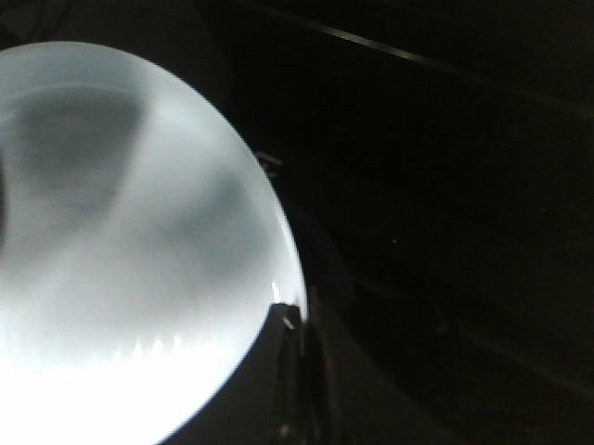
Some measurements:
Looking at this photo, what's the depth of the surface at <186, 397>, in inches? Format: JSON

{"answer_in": 5.7}

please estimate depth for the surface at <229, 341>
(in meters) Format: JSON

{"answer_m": 0.144}

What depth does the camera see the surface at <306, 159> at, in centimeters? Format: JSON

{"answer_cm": 19.4}

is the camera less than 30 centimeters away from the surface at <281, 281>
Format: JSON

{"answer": true}

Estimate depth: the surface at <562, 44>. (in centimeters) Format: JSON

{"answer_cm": 18.3}

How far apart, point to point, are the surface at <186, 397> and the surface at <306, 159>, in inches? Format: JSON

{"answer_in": 4.0}

